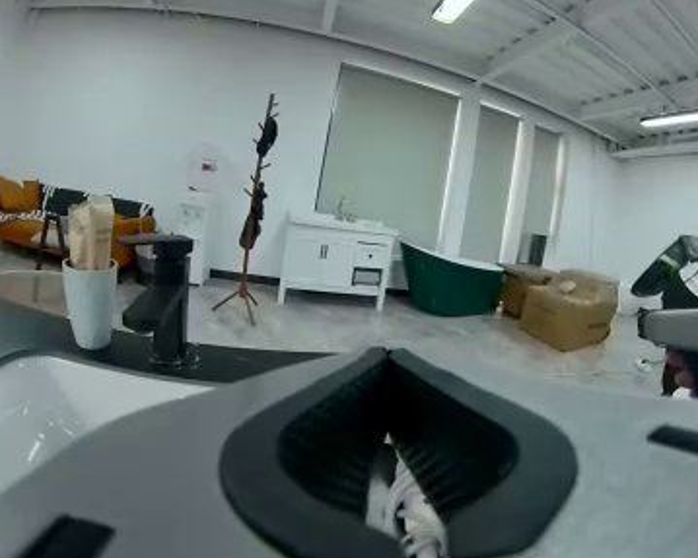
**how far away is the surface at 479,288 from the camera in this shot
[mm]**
2987 millimeters

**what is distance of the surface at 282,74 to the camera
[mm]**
2587 millimeters

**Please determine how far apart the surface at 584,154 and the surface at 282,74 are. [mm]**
4662 millimeters

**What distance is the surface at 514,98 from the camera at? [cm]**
314.2 centimeters

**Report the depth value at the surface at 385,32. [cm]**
239.6 centimeters

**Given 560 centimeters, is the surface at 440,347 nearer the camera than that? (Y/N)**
Y

